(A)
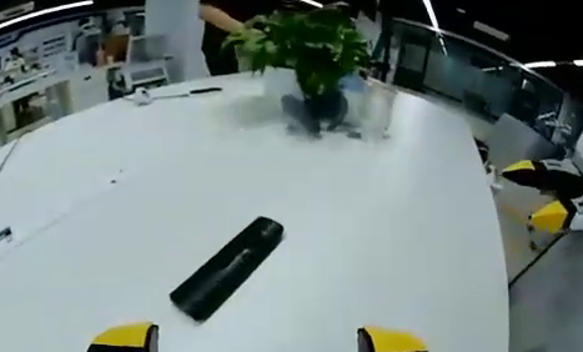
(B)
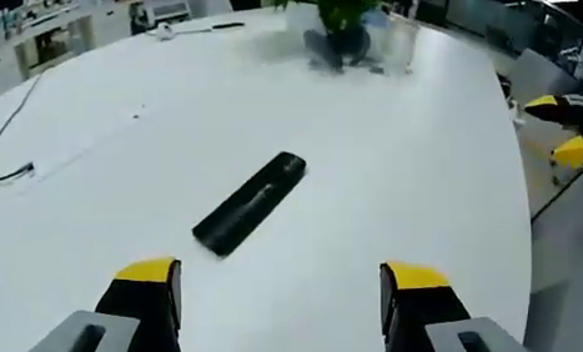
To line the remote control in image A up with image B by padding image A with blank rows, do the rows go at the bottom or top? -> bottom
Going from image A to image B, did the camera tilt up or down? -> down
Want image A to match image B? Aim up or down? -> down
